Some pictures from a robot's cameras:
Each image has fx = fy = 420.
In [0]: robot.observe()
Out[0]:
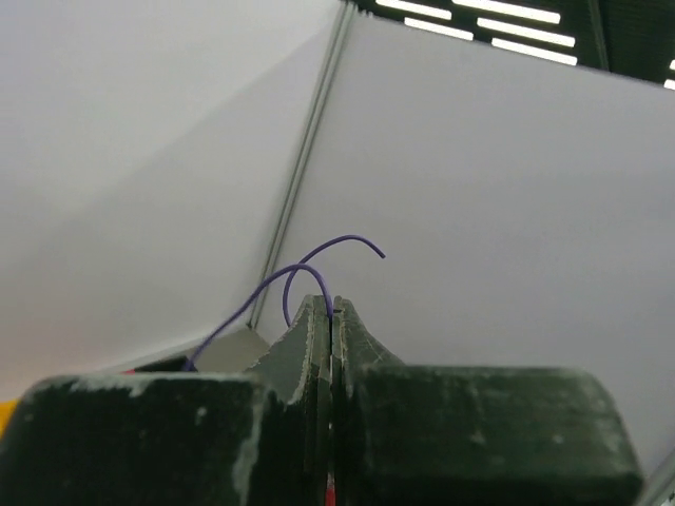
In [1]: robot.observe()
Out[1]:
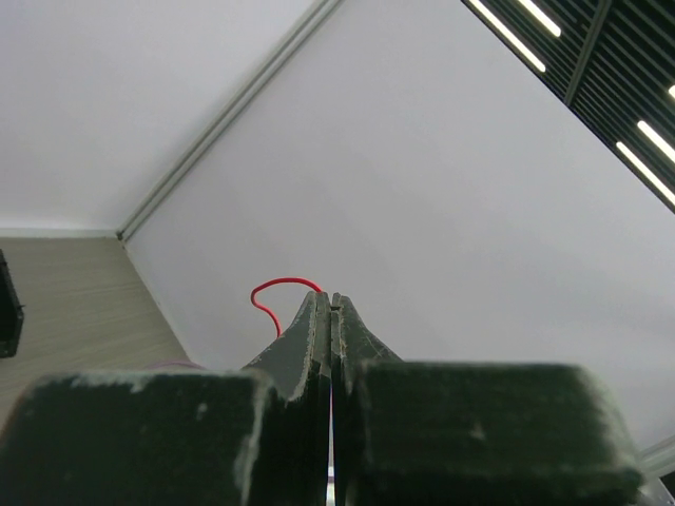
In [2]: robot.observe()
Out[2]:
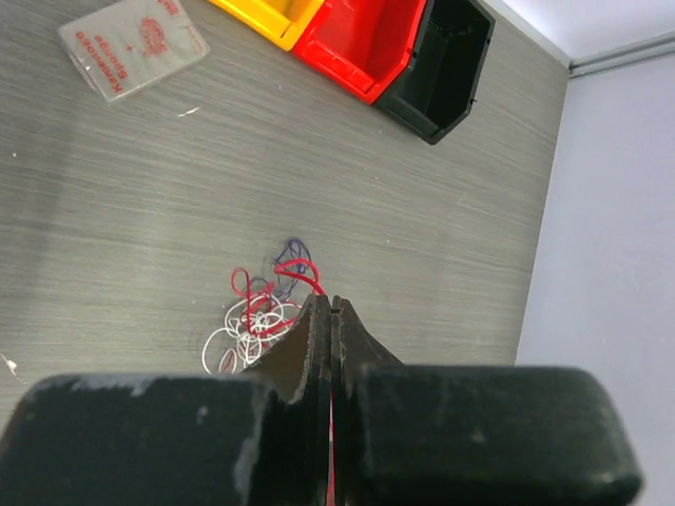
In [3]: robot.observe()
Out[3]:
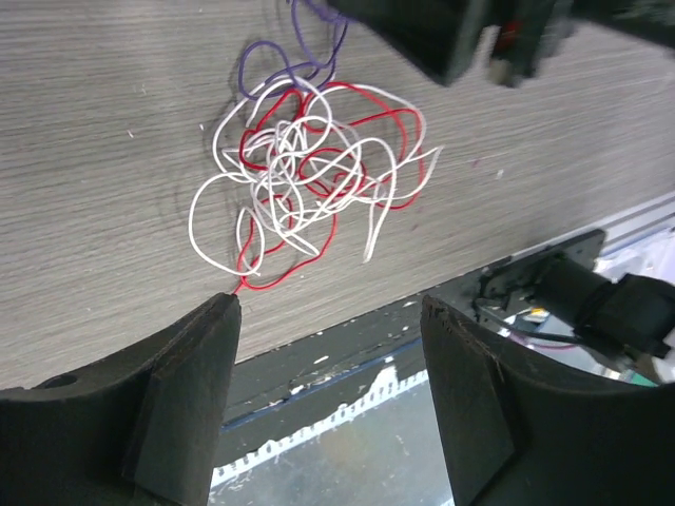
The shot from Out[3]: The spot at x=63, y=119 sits 7 inches from the camera.
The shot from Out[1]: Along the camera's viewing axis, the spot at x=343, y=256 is 34 inches out.
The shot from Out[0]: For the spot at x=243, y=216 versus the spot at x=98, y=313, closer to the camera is the spot at x=98, y=313.
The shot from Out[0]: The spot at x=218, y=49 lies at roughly 32 inches from the camera.
